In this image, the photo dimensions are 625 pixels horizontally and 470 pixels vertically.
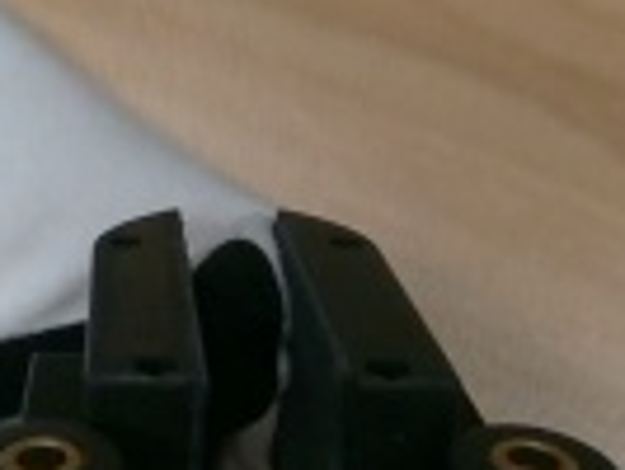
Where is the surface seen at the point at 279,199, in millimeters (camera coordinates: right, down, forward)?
(-5, -4, 131)

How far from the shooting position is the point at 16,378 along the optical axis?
0.307ft

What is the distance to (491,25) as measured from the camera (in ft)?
0.473

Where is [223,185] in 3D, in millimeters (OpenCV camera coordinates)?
(-11, -6, 122)

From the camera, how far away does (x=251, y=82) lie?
0.138 meters

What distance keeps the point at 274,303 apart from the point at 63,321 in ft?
0.070

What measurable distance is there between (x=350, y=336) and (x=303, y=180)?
2.06 inches

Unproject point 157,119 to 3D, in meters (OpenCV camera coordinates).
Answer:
(-0.021, -0.015, 0.134)

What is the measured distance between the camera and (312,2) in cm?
14.4

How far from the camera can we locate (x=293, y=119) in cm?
13.6

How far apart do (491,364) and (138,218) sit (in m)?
0.046

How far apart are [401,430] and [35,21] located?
3.51 inches

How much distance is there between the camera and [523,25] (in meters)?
0.144

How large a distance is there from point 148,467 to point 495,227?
2.72 inches

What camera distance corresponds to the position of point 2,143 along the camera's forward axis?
0.375 feet

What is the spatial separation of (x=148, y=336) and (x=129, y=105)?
6.1 cm

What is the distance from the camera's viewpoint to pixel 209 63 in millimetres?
139

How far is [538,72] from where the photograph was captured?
0.464 ft
